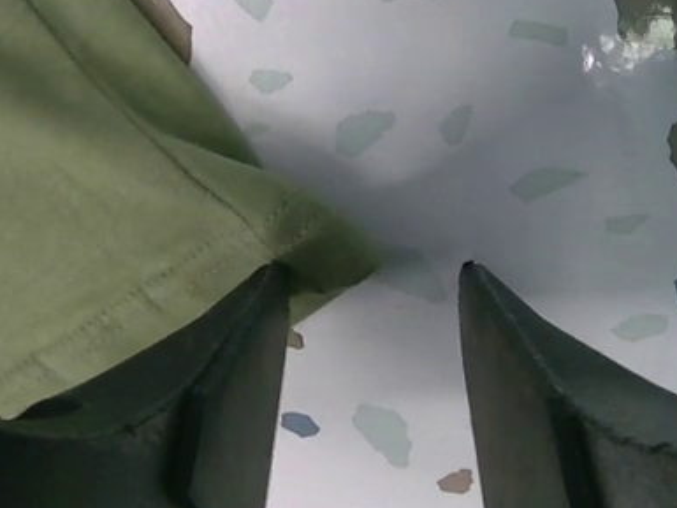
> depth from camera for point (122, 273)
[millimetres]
164 mm
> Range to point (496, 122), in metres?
0.133 m
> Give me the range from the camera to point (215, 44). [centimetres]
13.6 cm
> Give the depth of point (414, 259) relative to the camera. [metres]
0.151 m
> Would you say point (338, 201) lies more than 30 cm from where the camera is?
no
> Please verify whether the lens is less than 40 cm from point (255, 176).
yes
